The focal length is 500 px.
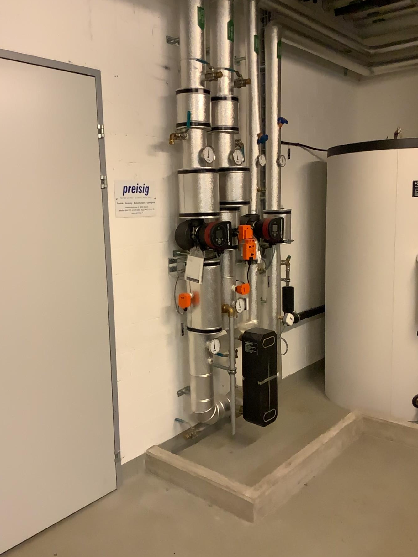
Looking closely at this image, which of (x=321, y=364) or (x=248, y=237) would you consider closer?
(x=248, y=237)

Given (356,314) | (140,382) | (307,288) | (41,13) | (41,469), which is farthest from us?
(307,288)

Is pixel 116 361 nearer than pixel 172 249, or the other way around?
pixel 116 361

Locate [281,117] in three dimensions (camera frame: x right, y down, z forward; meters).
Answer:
(0.55, -1.23, 3.79)

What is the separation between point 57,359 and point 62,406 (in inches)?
9.6

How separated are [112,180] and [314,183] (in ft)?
6.62

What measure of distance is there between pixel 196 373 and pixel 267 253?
0.92 metres

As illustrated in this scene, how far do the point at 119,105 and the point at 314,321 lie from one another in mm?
2545

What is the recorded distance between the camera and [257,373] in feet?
10.3

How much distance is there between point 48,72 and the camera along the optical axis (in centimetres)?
229

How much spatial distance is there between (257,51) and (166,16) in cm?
68

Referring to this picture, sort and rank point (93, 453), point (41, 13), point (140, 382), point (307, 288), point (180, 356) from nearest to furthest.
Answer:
point (41, 13), point (93, 453), point (140, 382), point (180, 356), point (307, 288)

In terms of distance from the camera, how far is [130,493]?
2.76 meters

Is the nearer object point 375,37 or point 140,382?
point 140,382

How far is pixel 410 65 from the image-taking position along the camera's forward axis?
176 inches

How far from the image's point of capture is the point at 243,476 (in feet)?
9.50

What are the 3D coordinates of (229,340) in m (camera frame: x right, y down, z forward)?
(0.12, 0.38, 3.05)

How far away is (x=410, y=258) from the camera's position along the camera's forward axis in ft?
11.2

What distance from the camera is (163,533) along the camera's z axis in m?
2.43

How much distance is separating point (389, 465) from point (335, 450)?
1.03ft

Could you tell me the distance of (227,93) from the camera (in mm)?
2979

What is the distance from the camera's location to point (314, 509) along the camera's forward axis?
8.45 feet

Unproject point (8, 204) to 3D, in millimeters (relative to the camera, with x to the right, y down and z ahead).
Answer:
(-875, -324, 2187)
